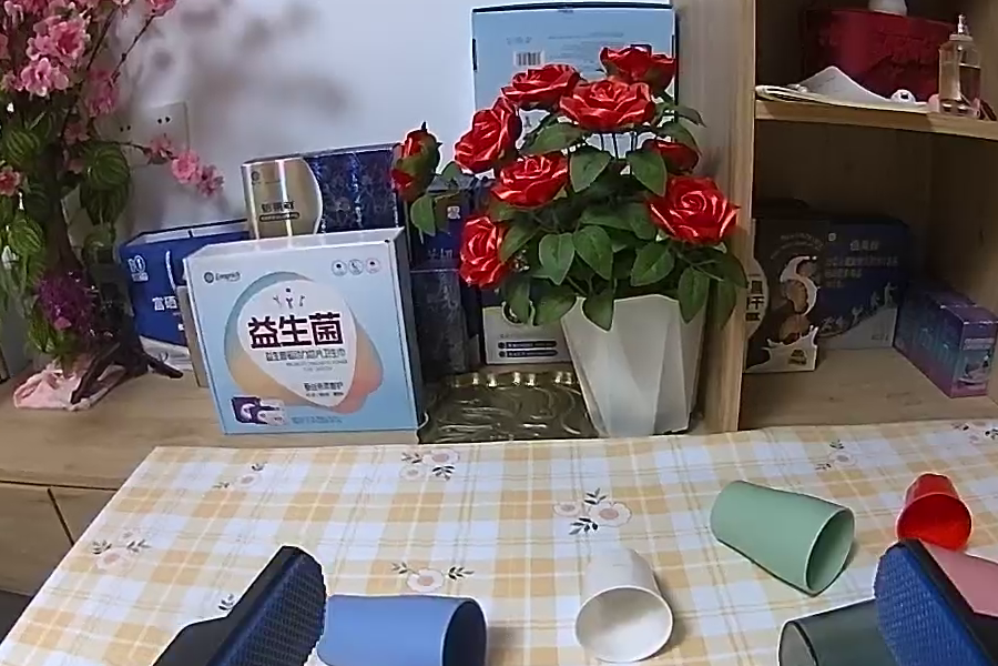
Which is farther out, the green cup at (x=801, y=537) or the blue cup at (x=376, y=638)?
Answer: The green cup
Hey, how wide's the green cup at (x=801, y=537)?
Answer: 65 mm
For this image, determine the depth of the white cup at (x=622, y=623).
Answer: 436 mm
